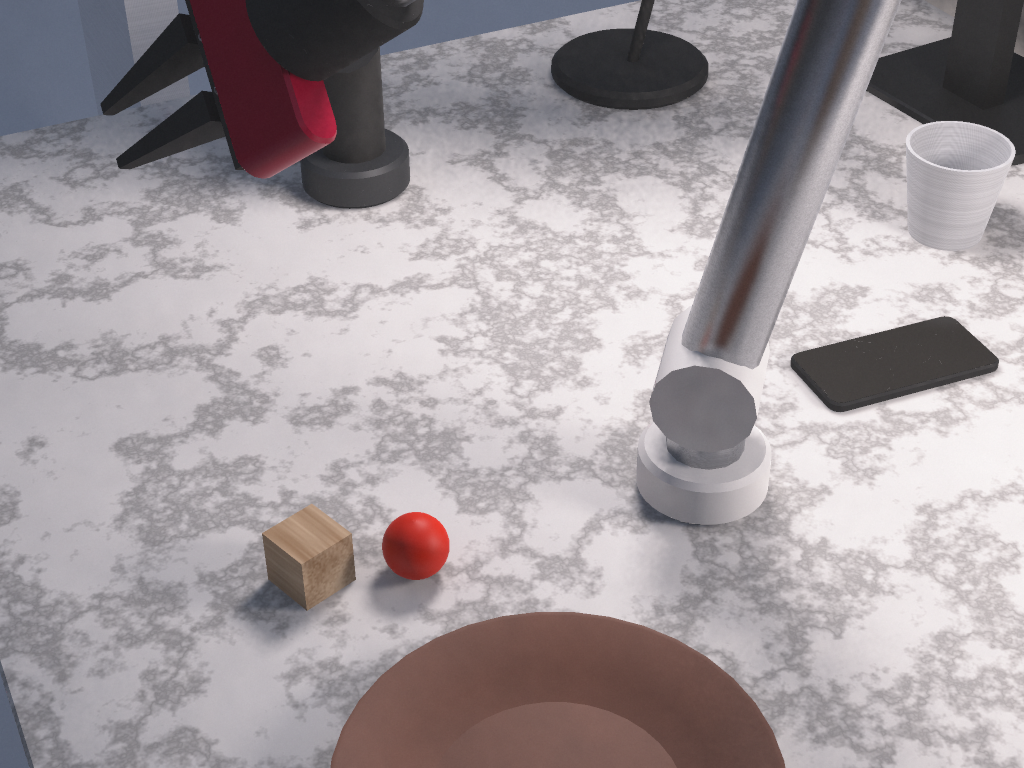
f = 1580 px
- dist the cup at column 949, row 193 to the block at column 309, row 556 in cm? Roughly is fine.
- 61 cm.
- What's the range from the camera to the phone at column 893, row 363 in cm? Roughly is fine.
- 115 cm.
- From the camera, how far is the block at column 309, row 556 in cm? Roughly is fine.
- 95 cm.
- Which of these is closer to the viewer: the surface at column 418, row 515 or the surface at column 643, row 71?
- The surface at column 418, row 515.
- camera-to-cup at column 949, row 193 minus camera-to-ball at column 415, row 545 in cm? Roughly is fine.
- 29 cm.
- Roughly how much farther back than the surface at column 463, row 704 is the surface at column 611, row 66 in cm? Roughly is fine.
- 63 cm.
